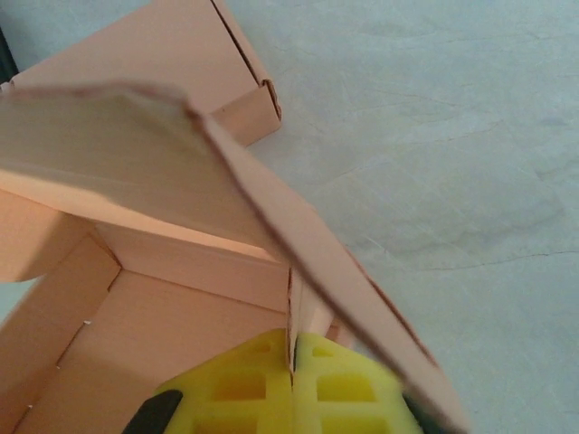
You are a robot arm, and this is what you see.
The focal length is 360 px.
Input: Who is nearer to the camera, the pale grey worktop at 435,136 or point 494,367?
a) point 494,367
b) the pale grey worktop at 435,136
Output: a
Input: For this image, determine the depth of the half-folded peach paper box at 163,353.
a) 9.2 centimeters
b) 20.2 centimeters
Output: b
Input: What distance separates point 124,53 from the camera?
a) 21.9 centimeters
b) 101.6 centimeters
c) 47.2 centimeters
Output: a
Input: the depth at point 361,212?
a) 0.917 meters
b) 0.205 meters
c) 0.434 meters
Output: b
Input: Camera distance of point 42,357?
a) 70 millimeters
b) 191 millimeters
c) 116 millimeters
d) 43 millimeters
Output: b
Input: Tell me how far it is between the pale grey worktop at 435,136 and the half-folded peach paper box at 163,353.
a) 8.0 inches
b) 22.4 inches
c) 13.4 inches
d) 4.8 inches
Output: a
